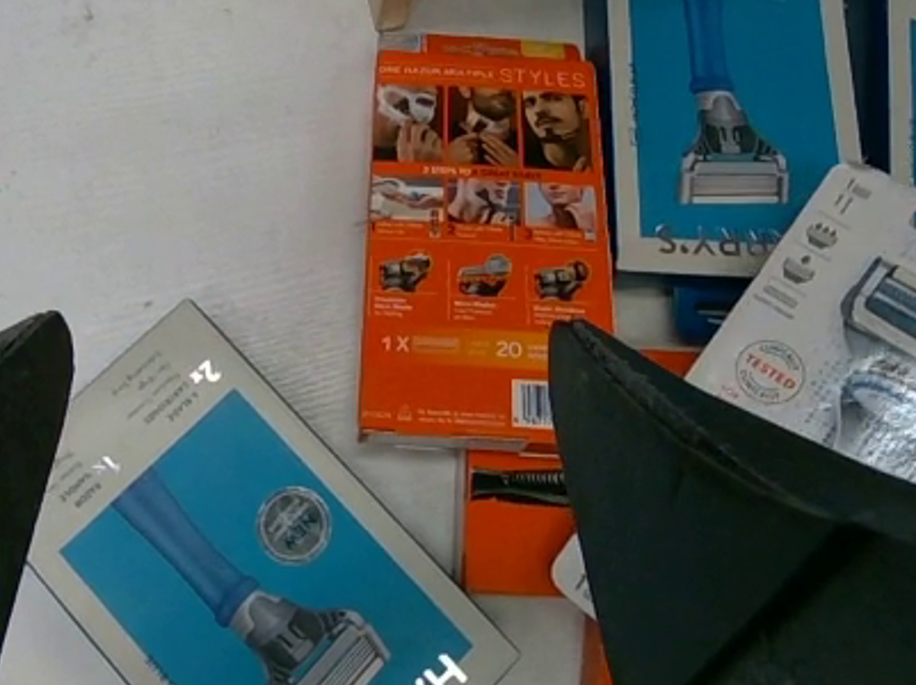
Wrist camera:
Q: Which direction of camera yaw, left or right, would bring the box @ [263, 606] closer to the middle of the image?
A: left
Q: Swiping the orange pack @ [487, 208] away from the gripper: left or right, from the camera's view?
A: right
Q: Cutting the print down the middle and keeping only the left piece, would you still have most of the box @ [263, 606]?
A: yes
